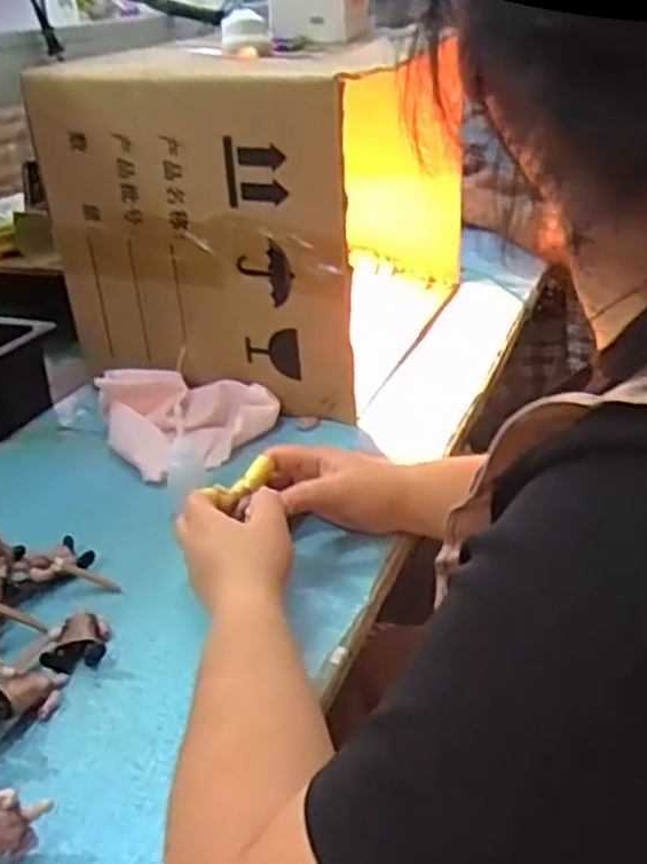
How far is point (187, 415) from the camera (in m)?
0.779
